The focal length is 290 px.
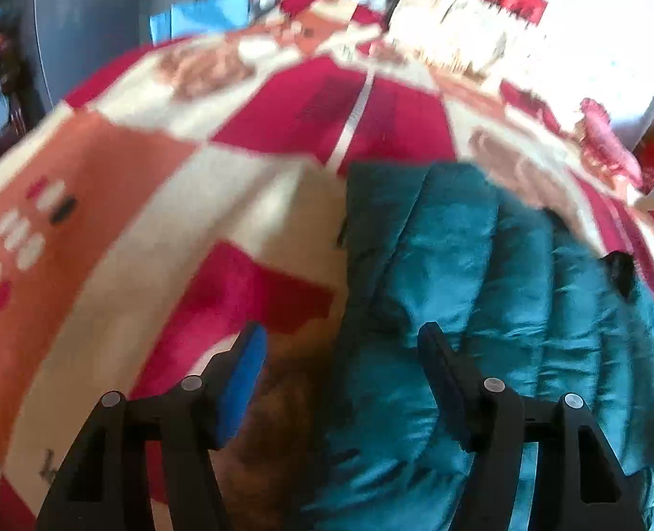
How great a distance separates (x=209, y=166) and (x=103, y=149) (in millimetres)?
140

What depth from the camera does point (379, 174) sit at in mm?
174

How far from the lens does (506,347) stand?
0.388 ft

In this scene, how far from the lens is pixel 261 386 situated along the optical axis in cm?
14.4

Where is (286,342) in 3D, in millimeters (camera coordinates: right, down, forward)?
(-23, 43, 160)

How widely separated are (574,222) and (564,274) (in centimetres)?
24.6

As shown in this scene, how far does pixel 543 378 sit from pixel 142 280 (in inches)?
9.33

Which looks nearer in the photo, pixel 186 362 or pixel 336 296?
pixel 186 362

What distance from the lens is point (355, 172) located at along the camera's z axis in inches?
7.22

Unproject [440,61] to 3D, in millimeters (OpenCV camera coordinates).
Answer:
(325, -596, 657)

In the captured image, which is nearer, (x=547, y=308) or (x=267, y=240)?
(x=547, y=308)

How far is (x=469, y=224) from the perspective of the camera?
151 mm

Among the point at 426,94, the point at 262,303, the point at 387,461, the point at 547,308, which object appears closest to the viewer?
the point at 387,461

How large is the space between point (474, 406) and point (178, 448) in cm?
7.6

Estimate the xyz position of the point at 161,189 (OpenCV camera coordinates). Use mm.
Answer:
(-135, -60, 205)

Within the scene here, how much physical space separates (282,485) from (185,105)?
36.4 cm

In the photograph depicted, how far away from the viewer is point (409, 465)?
0.101 meters

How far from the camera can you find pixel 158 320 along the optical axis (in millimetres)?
150

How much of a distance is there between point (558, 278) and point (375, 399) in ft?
0.419

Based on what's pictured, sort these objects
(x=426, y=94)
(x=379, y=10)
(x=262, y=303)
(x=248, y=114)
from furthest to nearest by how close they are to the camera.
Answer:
(x=379, y=10), (x=426, y=94), (x=248, y=114), (x=262, y=303)

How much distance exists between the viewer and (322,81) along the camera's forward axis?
35.1 cm

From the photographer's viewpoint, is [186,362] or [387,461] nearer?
[387,461]

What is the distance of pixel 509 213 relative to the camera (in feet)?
0.522
